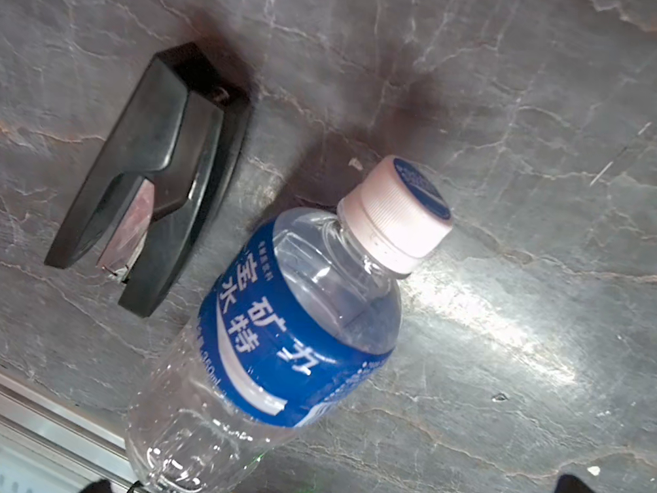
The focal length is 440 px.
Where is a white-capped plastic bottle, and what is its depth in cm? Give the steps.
Location: (291, 332)
Edges: (229, 266), (342, 397)
Apparent span = sqrt((342 - 229)^2 + (397 - 266)^2) = 173 px
Real span: about 5.6 cm
Distance from the camera = focal length * real span / apparent span = 440 * 5.6 / 173 = 14.2 cm
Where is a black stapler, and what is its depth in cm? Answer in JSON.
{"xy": [160, 174], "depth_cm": 15.6}
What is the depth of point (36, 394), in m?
0.275
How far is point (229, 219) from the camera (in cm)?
19.1
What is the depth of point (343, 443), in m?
0.244
